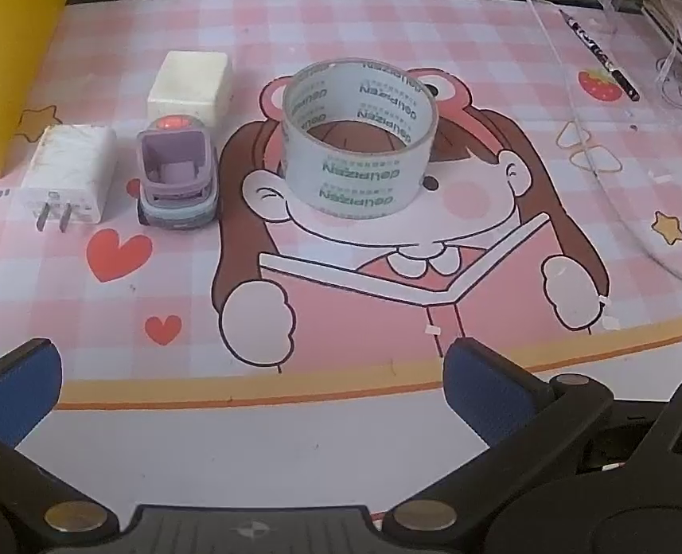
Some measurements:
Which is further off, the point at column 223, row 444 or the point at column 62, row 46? The point at column 62, row 46
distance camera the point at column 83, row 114 33.7 centimeters
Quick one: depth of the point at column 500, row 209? 32.3 centimeters
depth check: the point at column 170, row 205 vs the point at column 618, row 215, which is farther The point at column 618, row 215
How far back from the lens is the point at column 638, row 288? 29.9 centimeters
